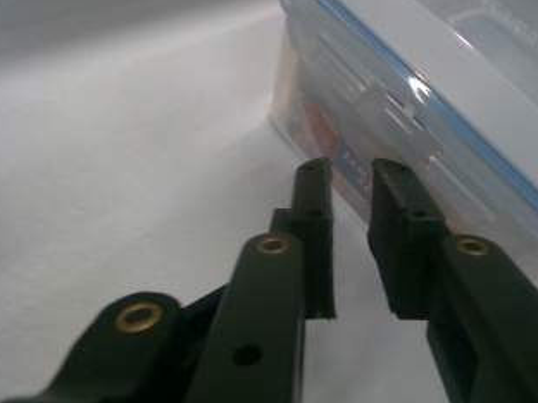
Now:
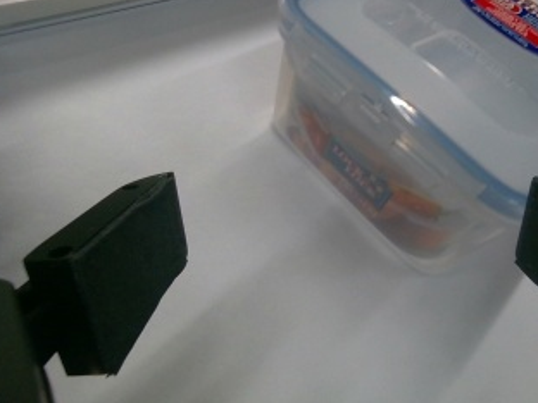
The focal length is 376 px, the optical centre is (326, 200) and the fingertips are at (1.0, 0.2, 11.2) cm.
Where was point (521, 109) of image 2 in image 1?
out of view
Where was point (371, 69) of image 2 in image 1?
[400, 57]
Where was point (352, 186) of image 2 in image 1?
[365, 202]
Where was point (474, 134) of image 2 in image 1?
[536, 153]
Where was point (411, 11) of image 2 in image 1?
out of view
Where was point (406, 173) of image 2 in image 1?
[442, 200]
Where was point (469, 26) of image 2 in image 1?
[528, 1]
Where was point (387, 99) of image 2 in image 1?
[420, 99]
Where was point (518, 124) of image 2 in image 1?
out of view
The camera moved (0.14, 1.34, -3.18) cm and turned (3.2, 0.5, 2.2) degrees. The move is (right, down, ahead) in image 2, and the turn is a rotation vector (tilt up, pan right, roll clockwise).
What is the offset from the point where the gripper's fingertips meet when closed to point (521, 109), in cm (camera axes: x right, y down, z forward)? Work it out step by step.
Same point in image 1: out of view, so can't triangulate
Estimated depth ~ 13.4 cm
Right of the camera = (x - centre x) * depth / focal length = (521 - 326) * 13.4 / 376 = 6.9 cm
Down from the camera = (y - centre y) * depth / focal length = (109 - 200) * 13.4 / 376 = -3.2 cm
From the fingertips = (right, down, depth) - fingertips = (6.9, -3.2, 13.4) - (1.0, 0.2, 11.2) = (5.9, -3.4, 2.2) cm
Between the fingers? no
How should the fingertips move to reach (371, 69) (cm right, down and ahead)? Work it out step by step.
Same point in image 1: (400, 57)
Lens distortion: small
Corrected for the turn = (400, 57) rotated by (-3.2, -0.5, -2.2) degrees = (390, 78)
Parallax in x = 390 - 371 = 19 px
Pixels from centre = 390 - 326 = 64 px
Depth = (focal length * move right - pixels from centre * move ahead) / parallax = (376 * 0.14 - 64 * (-3.18)) / 19 = (52.64 - (-203.52)) / 19 = 256.16 / 19 = 13.5 cm
Right of the camera = (x - centre x) * depth / focal length = (371 - 326) * 13.5 / 376 = 1.6 cm
Down from the camera = (y - centre y) * depth / focal length = (69 - 200) * 13.5 / 376 = -4.7 cm
From the fingertips = (right, down, depth) - fingertips = (1.6, -4.7, 13.5) - (1.0, 0.2, 11.2) = (0.6, -4.9, 2.3) cm
Between the fingers? no
